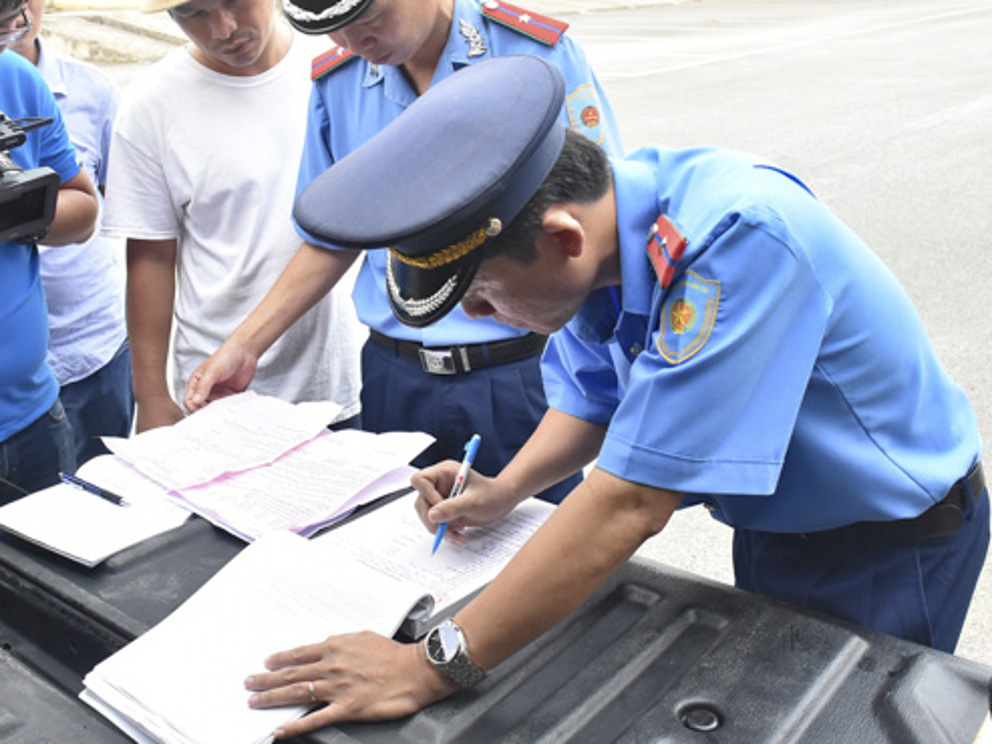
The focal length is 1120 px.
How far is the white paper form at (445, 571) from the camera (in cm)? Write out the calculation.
Opposite edges: (316, 537), (522, 545)
Actual size ≈ 26.1 cm
Apparent size = sqrt((522 - 316)^2 + (545 - 537)^2) = 206 px
Distance = focal length * actual size / apparent size = 1120 * 26.1 / 206 = 141.9 cm
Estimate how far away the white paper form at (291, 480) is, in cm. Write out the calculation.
Opposite edges: (215, 526), (430, 436)
Actual size ≈ 32.7 cm
Apparent size = sqrt((430 - 215)^2 + (526 - 436)^2) = 233 px
Distance = focal length * actual size / apparent size = 1120 * 32.7 / 233 = 157.2 cm
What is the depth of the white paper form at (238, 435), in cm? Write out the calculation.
Opposite edges: (133, 469), (333, 404)
Actual size ≈ 32.5 cm
Apparent size = sqrt((333 - 133)^2 + (469 - 404)^2) = 210 px
Distance = focal length * actual size / apparent size = 1120 * 32.5 / 210 = 173.3 cm
